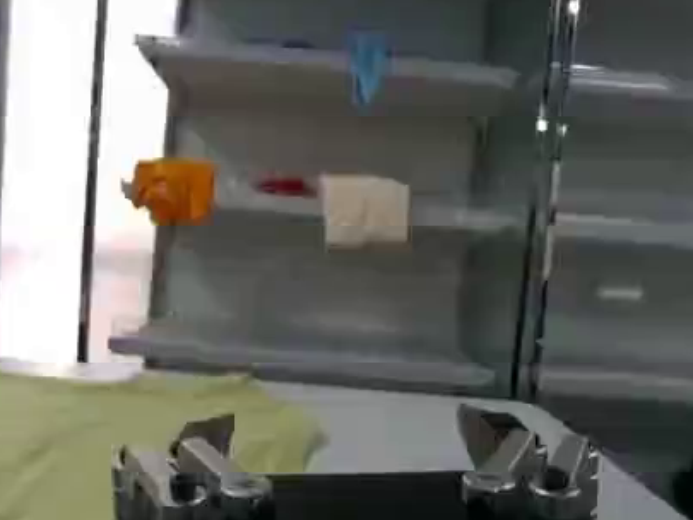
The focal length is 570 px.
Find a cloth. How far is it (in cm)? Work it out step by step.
Pixel: (367, 200)
Endpoints: (324, 211), (408, 211)
Apparent size = 408 - 324 = 84 px
Physical size ≈ 19.1 cm
Depth = focal length · physical size / apparent size = 570 · 19.1 / 84 = 129.6 cm
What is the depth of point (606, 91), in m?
1.25
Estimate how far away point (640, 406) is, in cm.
161.0
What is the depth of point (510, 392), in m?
1.23
